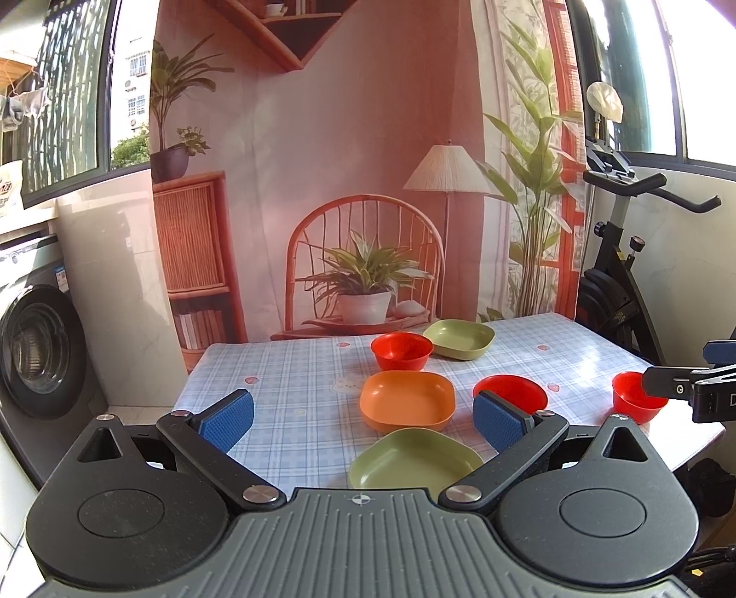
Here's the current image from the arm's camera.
Depth-wise, which is further back, pixel <216, 480> or pixel <557, 402>? Reply in plain English. Answer: Pixel <557, 402> is farther.
Could you estimate how far pixel <236, 386> is from the camera? Reply in plain English. Answer: The camera is 57.7 cm from pixel <236, 386>.
How much depth separates pixel <553, 331> from pixel <576, 198>? Reply in plain English. Answer: The gap is 11.0 cm.
how far is it pixel <216, 480> to pixel <524, 53>
Reply in plain English. Answer: Roughly 105.4 cm in a straight line.
Which object has the greater depth, pixel <109, 304> or pixel <524, 53>? Reply in plain English. Answer: I think pixel <109, 304>.
Not the pixel distance, the real one: how far is pixel <236, 386> from pixel <557, 402>? Reply in plain English. Answer: That's roughly 55.4 cm.
